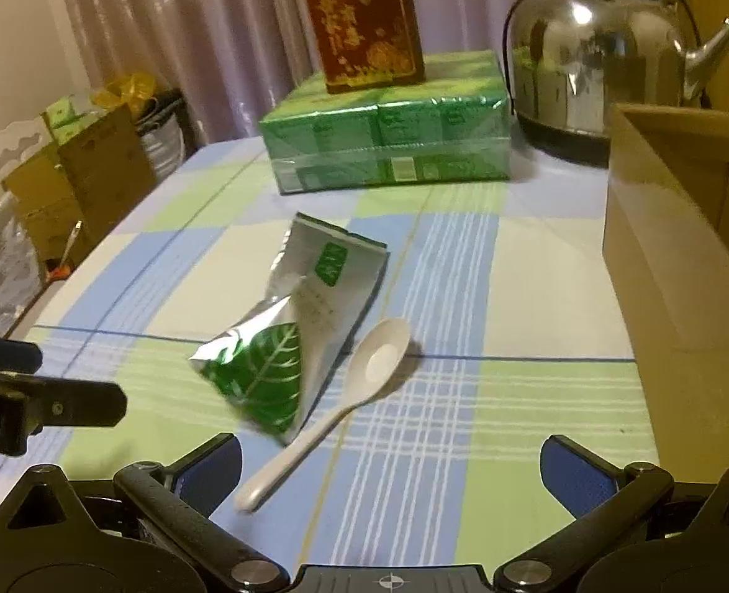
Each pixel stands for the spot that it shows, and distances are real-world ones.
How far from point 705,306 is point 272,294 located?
26.2 cm

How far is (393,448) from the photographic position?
0.827 ft

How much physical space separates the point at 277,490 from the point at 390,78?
426 mm

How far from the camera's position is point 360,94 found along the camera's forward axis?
482 mm

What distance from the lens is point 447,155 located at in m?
0.46

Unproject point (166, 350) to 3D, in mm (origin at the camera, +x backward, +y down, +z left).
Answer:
(-362, 43, 166)

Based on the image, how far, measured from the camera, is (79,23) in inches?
54.82

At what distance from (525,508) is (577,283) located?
7.33 inches

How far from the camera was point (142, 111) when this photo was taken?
1345 mm

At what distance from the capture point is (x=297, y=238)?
363mm

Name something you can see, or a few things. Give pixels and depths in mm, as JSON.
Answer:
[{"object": "green leaf", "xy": [289, 331], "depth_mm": 287}, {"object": "open cardboard box", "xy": [702, 283], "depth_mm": 154}, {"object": "white plastic spoon", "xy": [348, 403], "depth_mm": 283}]

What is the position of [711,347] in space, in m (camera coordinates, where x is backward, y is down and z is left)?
(-0.146, 0.018, -0.137)

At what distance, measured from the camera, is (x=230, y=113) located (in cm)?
155.1

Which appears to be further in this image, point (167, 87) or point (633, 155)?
point (167, 87)

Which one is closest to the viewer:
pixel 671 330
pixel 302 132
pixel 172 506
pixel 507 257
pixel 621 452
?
pixel 172 506

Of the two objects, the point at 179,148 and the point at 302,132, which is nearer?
the point at 302,132

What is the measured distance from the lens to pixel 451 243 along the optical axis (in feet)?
1.30

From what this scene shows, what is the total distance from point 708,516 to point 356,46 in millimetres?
508
